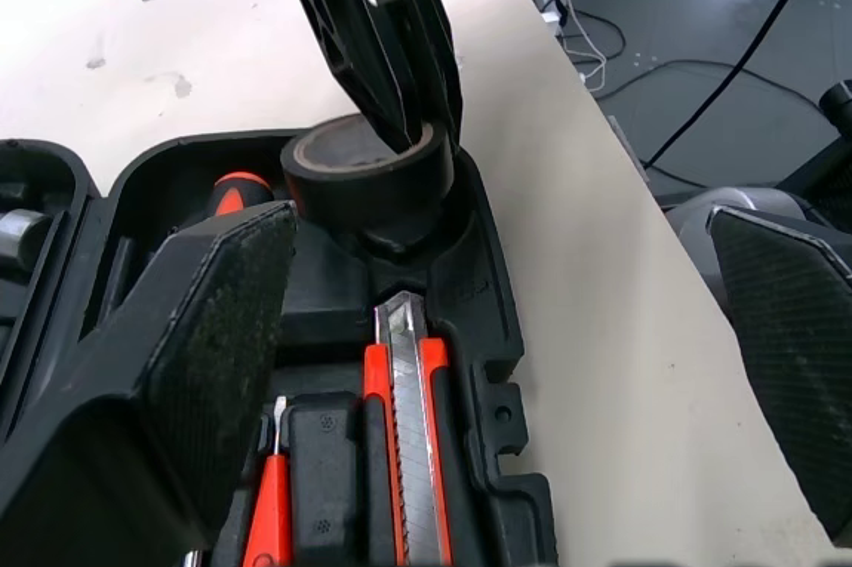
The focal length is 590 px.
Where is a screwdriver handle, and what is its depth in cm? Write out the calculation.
Pixel: (242, 190)
Endpoints: (209, 199), (266, 182)
Span in pixels = √((266 − 209)² + (199 − 182)²) = 59 px
True span ≈ 2.1 cm
Distance from the camera = focal length × true span ÷ span in pixels = 590 × 2.1 ÷ 59 = 21.0 cm
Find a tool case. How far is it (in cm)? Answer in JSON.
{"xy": [100, 243], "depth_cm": 20.1}
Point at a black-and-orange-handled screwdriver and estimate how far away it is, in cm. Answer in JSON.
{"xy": [268, 552], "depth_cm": 15.7}
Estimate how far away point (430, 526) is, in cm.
16.1
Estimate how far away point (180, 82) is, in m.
0.33
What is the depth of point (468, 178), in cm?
22.7
